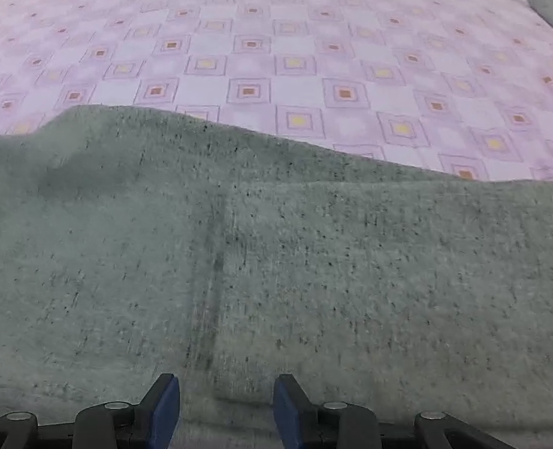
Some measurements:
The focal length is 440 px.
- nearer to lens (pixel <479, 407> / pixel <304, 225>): Pixel <479, 407>
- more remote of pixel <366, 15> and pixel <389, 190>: Pixel <366, 15>
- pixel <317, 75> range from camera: 42.4 cm
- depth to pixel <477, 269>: 25.8 cm
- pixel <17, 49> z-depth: 52.0 cm
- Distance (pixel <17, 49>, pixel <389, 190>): 51.8 cm
